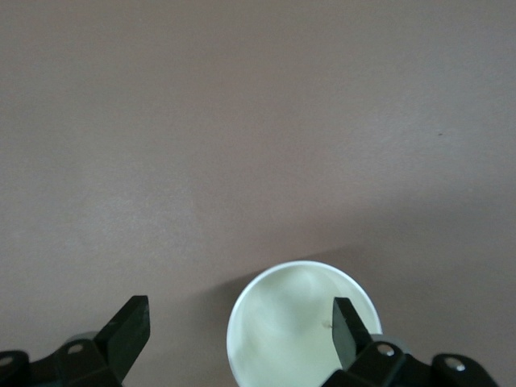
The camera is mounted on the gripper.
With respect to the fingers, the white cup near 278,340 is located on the right.
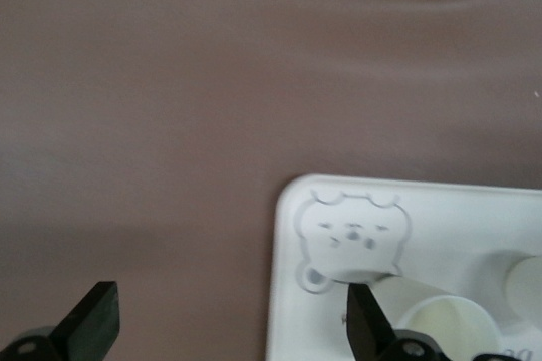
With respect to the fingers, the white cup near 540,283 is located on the right.
